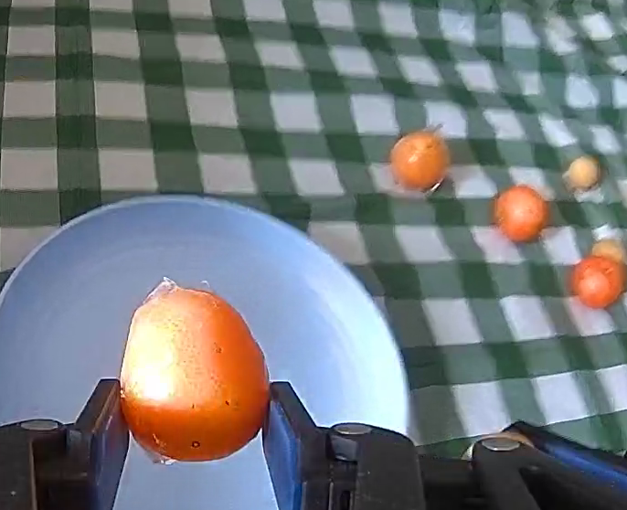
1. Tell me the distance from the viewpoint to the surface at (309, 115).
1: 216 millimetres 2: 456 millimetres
2
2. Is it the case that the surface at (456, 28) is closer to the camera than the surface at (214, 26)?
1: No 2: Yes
1
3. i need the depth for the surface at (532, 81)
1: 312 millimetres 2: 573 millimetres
2
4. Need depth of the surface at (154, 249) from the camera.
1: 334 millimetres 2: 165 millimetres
1
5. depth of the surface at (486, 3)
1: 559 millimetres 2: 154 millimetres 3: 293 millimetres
1
